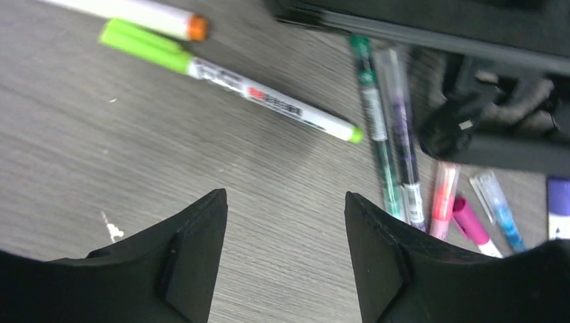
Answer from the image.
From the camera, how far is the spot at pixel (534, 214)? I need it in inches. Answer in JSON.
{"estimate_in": 8.6}
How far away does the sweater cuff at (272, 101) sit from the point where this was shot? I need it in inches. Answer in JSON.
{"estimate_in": null}
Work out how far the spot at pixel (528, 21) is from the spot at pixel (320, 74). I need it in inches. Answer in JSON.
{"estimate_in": 3.6}
